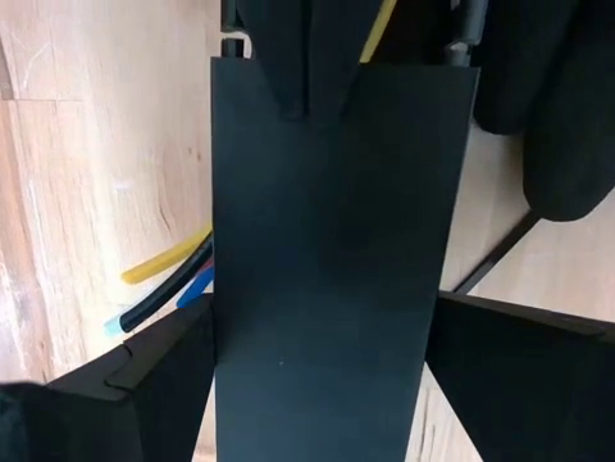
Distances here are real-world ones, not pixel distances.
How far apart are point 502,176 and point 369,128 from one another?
6.9cm

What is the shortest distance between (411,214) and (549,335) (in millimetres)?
30

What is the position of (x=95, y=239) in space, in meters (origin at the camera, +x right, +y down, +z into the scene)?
(-0.078, 0.003, 0.147)

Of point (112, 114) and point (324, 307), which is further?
point (112, 114)

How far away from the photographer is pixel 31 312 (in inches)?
6.30

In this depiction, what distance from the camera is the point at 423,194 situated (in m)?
0.081

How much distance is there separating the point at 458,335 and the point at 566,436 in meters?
0.027

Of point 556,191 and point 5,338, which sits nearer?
point 556,191

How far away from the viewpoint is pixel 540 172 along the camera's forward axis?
114 millimetres

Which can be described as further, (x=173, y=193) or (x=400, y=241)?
(x=173, y=193)

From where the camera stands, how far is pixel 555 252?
134 millimetres

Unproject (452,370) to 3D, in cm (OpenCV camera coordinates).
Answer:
(3.2, 3.1, 9.3)

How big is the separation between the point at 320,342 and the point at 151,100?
0.306 ft

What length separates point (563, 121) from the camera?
10.8cm

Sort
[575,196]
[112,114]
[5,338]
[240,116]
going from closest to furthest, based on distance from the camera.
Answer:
[240,116], [575,196], [112,114], [5,338]

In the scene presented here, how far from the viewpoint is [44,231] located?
0.487ft

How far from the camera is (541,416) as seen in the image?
0.072 m

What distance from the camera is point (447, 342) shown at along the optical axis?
0.094m

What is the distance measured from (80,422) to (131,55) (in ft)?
0.388

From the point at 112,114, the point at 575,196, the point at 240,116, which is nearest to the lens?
the point at 240,116

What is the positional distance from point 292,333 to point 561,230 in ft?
0.303

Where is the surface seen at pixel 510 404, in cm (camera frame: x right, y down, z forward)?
(3.7, 3.2, 7.8)

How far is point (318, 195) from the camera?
0.269ft
